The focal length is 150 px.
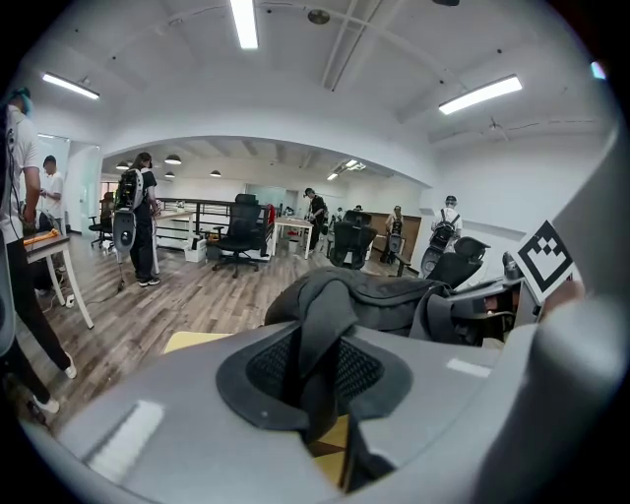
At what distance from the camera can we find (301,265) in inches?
109.05

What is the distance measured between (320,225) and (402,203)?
9.800 ft

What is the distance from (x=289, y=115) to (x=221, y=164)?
129.11 inches

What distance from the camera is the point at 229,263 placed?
222.2 centimetres

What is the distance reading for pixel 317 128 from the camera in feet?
6.956

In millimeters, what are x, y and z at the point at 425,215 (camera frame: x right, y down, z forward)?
(2866, -868, 3091)

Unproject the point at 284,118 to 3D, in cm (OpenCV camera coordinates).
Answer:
(-43.2, -222.0, 199.1)

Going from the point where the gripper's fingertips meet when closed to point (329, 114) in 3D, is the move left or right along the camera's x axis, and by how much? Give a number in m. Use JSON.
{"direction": "right", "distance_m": 0.323}

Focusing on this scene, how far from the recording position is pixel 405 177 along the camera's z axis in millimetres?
2685

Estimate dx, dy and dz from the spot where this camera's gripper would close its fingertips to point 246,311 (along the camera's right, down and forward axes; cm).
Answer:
(-63.5, 55.3, 121.2)

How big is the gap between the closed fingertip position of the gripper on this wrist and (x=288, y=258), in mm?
2941

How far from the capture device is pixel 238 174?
4213 mm

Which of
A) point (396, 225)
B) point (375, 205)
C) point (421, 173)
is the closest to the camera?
point (421, 173)

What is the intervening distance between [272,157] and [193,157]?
106.84 inches

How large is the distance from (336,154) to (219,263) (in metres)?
2.727

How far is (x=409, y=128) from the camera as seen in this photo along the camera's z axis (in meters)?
2.289

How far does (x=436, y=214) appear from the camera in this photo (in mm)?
2704

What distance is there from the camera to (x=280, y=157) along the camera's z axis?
423.3cm

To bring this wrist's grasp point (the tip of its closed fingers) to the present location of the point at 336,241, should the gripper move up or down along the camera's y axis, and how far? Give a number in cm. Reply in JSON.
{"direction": "up", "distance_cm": 16.0}

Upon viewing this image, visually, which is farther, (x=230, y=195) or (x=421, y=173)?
(x=230, y=195)

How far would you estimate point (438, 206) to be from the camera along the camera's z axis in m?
2.651

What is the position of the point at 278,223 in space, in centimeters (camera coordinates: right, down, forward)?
(-63.6, -50.8, 282.6)

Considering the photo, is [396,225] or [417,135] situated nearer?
[417,135]

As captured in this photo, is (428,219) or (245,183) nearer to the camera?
(428,219)

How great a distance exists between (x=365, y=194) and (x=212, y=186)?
5289mm

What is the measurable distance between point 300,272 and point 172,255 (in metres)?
2.272

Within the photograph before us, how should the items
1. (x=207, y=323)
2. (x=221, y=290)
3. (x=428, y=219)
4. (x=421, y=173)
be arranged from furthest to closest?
1. (x=428, y=219)
2. (x=421, y=173)
3. (x=221, y=290)
4. (x=207, y=323)
